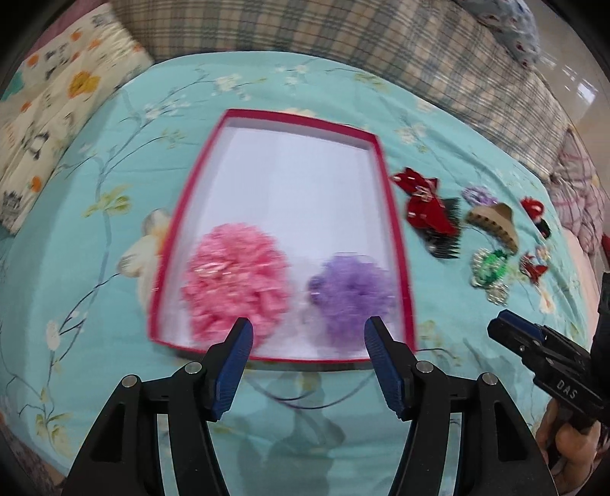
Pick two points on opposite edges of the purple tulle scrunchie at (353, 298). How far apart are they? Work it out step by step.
Physical span ≈ 6.9 cm
Opposite edges: (326, 324), (376, 264)
Span in the image = sqrt((376 - 326)^2 + (324 - 264)^2) = 78 px
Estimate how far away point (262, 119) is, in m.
0.282
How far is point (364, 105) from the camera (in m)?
0.323
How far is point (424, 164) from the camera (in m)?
0.304
